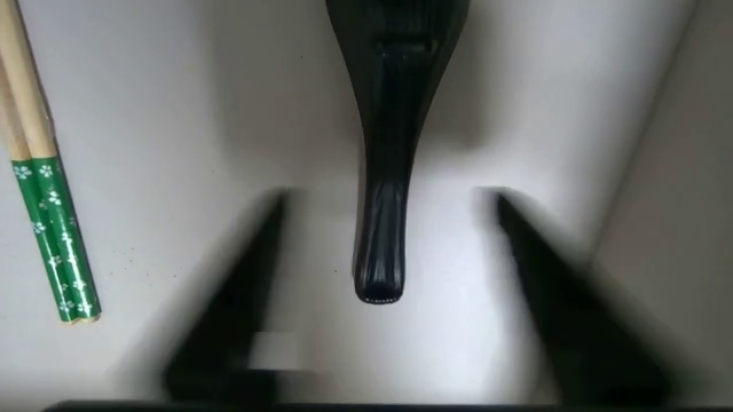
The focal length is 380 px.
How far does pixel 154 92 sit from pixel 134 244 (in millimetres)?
73

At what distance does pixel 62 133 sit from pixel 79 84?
23mm

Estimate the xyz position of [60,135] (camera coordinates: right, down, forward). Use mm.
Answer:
(-130, -29, 157)

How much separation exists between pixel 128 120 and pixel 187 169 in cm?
3.1

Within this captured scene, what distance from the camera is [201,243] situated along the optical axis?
0.581ft

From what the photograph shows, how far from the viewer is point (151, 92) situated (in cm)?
15.4

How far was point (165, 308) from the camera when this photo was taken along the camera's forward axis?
0.189 metres

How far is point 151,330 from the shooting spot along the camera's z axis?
192mm

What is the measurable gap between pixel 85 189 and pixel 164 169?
0.039 m

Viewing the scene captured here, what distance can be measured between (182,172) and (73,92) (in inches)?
2.05

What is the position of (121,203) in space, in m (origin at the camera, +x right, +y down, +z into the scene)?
(-0.111, 0.000, 0.169)

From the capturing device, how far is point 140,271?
182 millimetres

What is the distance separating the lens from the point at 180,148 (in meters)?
0.160

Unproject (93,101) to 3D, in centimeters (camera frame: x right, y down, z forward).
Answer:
(-11.3, -4.3, 15.4)

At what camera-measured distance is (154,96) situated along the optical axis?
0.507 feet

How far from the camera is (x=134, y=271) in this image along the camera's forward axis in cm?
18.2

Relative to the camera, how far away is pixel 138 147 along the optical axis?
0.529ft

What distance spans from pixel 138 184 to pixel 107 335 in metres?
0.087
